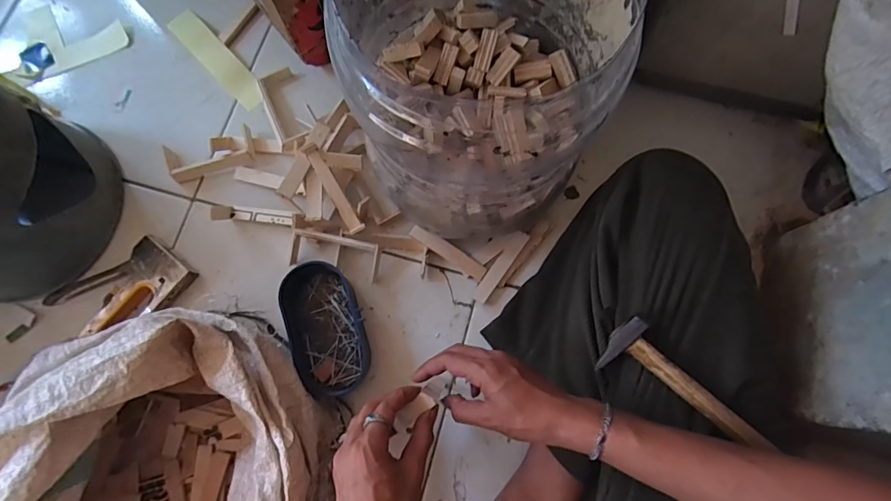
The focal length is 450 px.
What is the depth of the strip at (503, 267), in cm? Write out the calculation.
Opposite edges: (523, 233), (476, 301)
Real size ≈ 10.4 cm
Size in the image = √((523 − 476)² + (301 − 233)²) = 83 px
Distance from the camera = focal length × real size ÷ size in the image = 450 × 10.4 ÷ 83 = 56.4 cm
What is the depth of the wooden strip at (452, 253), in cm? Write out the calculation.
Opposite edges: (412, 228), (483, 275)
Real size ≈ 10.9 cm
Size in the image = √((483 − 412)² + (275 − 228)²) = 85 px
Distance from the camera = focal length × real size ÷ size in the image = 450 × 10.9 ÷ 85 = 57.7 cm
